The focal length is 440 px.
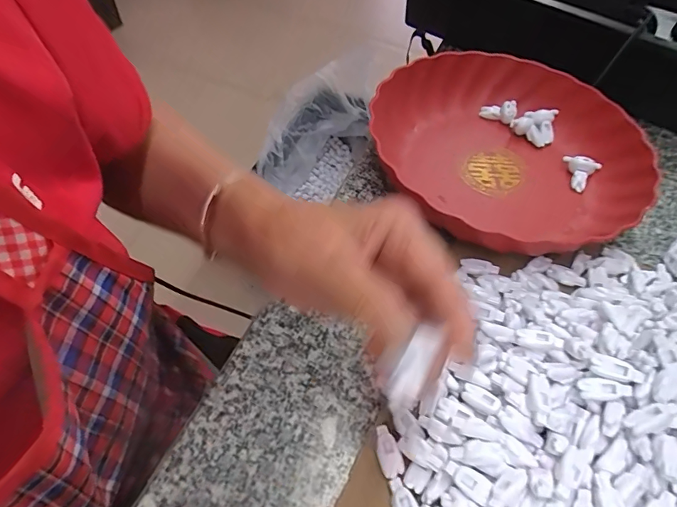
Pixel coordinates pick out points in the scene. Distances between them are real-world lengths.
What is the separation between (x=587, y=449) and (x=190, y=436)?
226mm

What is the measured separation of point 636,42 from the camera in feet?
1.469

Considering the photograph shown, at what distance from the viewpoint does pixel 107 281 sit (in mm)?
221

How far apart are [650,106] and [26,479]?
0.690 metres

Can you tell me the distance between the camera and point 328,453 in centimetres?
26.4

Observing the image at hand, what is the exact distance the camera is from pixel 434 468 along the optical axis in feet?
0.781

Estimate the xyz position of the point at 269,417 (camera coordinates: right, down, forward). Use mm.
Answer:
(-42, 101, 276)

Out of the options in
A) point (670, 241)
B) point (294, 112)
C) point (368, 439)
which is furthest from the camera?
point (294, 112)

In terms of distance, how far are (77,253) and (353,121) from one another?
1.159m

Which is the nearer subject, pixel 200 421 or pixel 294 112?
pixel 200 421

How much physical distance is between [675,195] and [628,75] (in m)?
0.187

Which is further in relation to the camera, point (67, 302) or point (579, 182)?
point (579, 182)

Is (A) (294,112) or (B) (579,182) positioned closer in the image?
(B) (579,182)

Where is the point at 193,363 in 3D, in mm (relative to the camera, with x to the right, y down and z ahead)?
(-114, 88, 363)

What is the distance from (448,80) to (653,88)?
0.277 metres

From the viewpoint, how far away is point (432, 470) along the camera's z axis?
24.4cm

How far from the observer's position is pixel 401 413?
0.263 meters

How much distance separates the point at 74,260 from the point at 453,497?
0.720ft

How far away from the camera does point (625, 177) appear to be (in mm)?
375

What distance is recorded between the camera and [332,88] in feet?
4.149

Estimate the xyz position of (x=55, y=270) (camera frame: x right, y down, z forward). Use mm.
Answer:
(-115, 7, 193)

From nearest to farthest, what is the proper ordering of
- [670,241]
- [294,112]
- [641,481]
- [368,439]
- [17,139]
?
[17,139] → [641,481] → [368,439] → [670,241] → [294,112]

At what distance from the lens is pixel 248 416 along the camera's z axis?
0.904ft
